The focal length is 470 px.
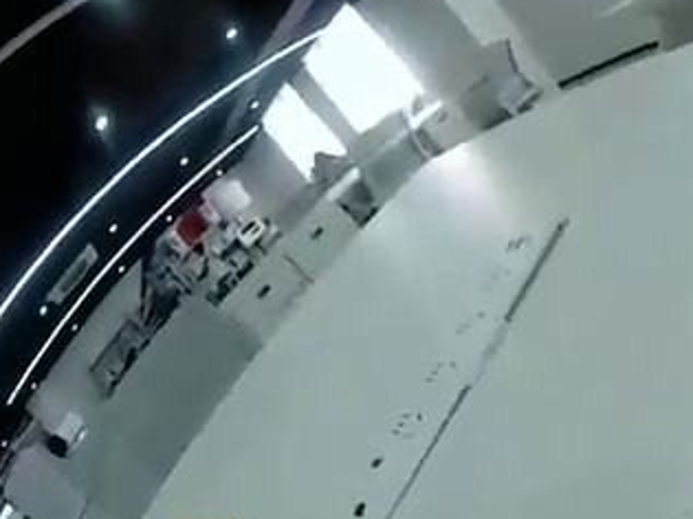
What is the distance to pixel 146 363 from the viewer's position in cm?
90.5

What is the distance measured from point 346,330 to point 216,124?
571.1cm

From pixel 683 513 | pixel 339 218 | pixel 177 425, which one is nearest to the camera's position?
pixel 683 513

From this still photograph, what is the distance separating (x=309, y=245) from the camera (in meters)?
2.689

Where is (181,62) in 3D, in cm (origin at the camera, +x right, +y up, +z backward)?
(-168.7, 188.4, -399.6)

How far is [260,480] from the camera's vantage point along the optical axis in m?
0.400

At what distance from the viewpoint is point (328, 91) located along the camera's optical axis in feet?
18.679

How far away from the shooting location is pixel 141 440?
873 millimetres

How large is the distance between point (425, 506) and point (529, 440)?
0.214 feet

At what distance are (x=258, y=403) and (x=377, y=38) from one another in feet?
16.366

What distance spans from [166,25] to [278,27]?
1.746 m

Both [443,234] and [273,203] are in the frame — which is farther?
[273,203]

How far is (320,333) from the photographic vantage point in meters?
0.622

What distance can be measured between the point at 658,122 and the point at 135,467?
1.072 m

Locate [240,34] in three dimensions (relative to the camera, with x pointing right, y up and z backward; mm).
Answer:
(-1230, 2312, -4346)

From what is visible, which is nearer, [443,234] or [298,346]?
[443,234]

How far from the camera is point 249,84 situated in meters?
5.519

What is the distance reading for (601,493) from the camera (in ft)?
0.458

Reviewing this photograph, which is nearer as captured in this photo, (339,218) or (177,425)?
(177,425)

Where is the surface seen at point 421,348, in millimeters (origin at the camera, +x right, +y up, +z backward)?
(58, -70, -357)

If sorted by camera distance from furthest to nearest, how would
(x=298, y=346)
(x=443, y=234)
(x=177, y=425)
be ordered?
1. (x=177, y=425)
2. (x=298, y=346)
3. (x=443, y=234)

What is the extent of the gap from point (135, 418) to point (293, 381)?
1.777ft

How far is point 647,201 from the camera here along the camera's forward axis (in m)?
0.274
